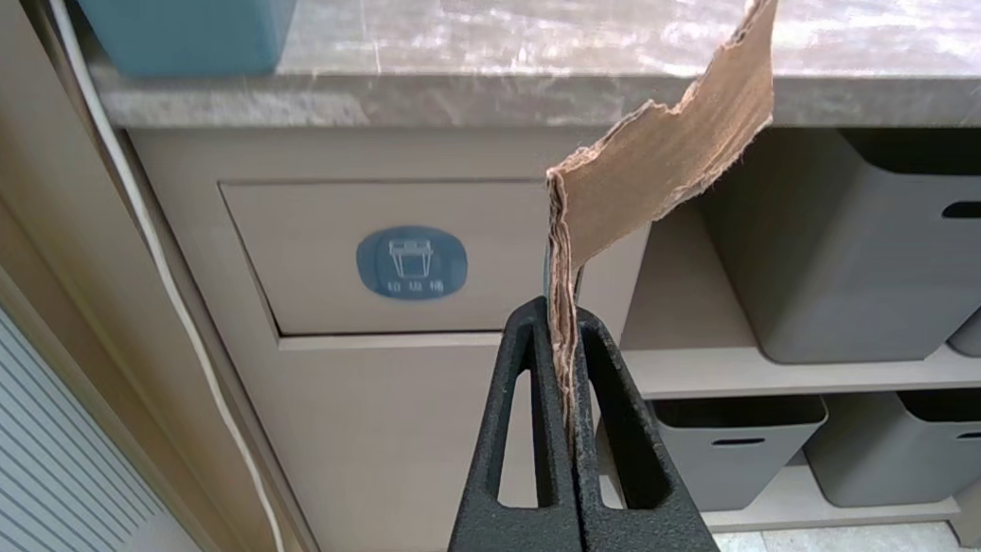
the sticker real width: 99 mm
the sticker depth estimate: 556 mm
